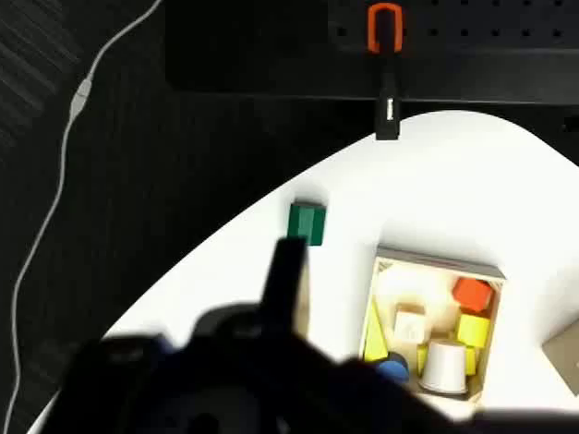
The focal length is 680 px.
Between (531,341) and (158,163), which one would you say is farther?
(158,163)

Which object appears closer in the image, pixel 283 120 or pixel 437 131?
pixel 437 131

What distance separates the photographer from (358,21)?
0.664 m

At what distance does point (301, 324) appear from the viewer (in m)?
0.148

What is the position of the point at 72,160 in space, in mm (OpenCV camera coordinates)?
(-482, -130, 1579)

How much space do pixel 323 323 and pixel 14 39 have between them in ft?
3.847

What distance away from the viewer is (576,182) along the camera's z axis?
678mm

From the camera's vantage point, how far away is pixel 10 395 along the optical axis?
1.656 m

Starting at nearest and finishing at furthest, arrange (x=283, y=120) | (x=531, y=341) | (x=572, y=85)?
(x=572, y=85) < (x=531, y=341) < (x=283, y=120)

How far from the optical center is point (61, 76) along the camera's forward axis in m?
1.563

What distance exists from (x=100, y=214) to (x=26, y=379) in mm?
421

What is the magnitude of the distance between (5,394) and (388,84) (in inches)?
53.63

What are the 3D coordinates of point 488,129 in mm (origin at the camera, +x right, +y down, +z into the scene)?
(208, -91, 685)

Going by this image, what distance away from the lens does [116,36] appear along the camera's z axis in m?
1.533

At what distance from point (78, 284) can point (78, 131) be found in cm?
34.7

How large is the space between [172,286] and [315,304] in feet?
0.512

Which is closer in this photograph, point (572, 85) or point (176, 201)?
point (572, 85)

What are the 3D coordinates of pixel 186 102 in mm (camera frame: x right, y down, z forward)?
(-227, -257, 1530)

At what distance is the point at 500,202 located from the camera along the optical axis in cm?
69.1

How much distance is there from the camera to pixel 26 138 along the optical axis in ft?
5.210

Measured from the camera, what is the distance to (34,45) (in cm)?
156.4

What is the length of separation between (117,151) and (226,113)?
0.261m

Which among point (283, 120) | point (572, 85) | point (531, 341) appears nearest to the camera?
point (572, 85)
